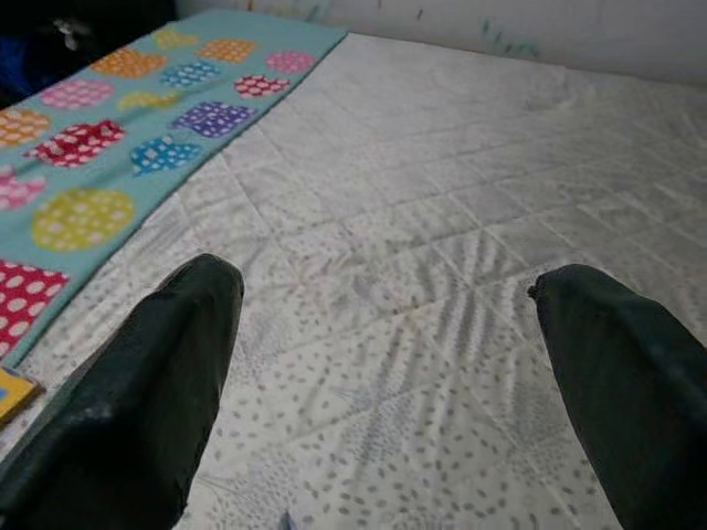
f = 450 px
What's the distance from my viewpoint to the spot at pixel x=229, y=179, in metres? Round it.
0.73m.
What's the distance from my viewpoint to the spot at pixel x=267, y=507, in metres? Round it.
0.38m.
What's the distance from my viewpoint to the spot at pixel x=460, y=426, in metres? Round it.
0.43m.
